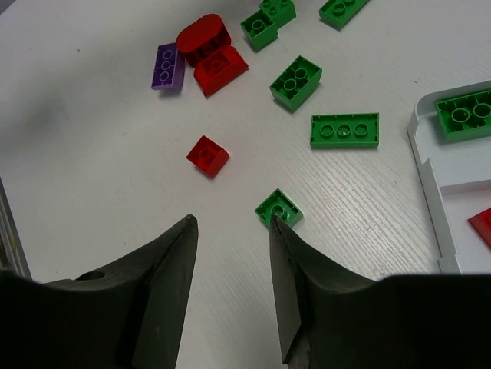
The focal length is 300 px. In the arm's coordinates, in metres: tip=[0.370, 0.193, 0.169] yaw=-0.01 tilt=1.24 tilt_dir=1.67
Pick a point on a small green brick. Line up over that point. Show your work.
Small green brick: pixel (278, 205)
Spot straight below the gripper: (285, 257)
Offset right in the image: about -0.001 m
Offset up in the image: about 0.045 m
Image right, in the arm's axes = (cos(yaw), sin(yaw)) = (cos(-0.01), sin(-0.01)) = (1.000, -0.010)
Image up, in the arm's axes = (-sin(yaw), cos(yaw)) = (0.010, 1.000)
Move = offset right * image right + offset up * image up = -0.001 * (1.000, -0.010) + 0.045 * (0.010, 1.000) = (-0.001, 0.045) m
New position = tip + move = (0.370, 0.193) + (-0.001, 0.045) = (0.369, 0.238) m
Length of the move = sqrt((-0.001)^2 + 0.045^2) = 0.045 m
Lined up before moving (within 0.02 m)? 0.045 >= 0.02, so no
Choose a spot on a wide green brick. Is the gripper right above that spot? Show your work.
Wide green brick: pixel (464, 115)
Spot straight below the gripper: (285, 257)
Offset right in the image: about 0.163 m
Offset up in the image: about 0.113 m
Image right, in the arm's axes = (cos(yaw), sin(yaw)) = (cos(-0.01), sin(-0.01)) = (1.000, -0.010)
Image up, in the arm's axes = (-sin(yaw), cos(yaw)) = (0.010, 1.000)
Move = offset right * image right + offset up * image up = 0.163 * (1.000, -0.010) + 0.113 * (0.010, 1.000) = (0.164, 0.111) m
New position = tip + move = (0.370, 0.193) + (0.164, 0.111) = (0.534, 0.304) m
Length of the move = sqrt(0.164^2 + 0.111^2) = 0.198 m
Lined up (within 0.02 m)? 0.198 >= 0.02, so no
